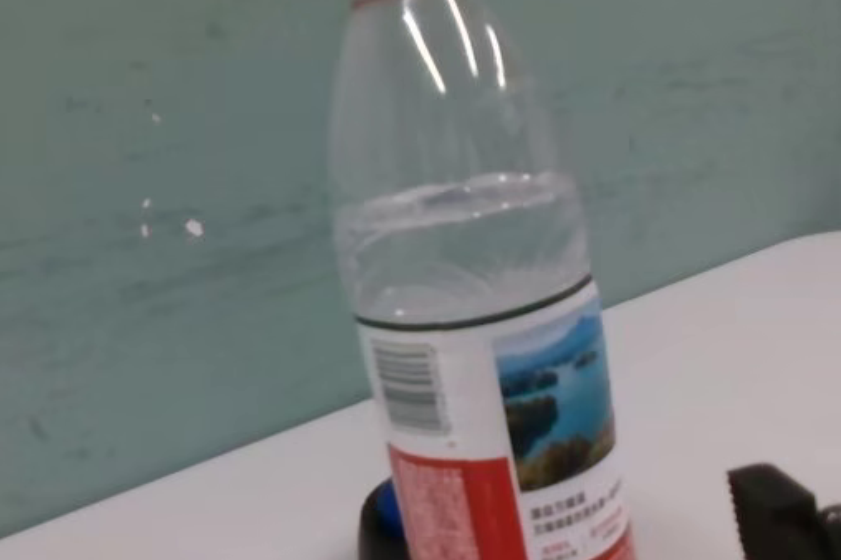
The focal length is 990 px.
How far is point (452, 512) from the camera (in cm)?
26.1
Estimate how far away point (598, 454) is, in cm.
25.8
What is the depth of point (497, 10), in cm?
57.8
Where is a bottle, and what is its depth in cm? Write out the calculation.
Pixel: (461, 236)
Edge pixels: (359, 330), (591, 281)
Apparent size = √((591 − 359)² + (330 − 281)²) = 237 px
Physical size ≈ 6.0 cm
Depth = focal length × physical size / apparent size = 990 × 6.0 / 237 = 25.1 cm
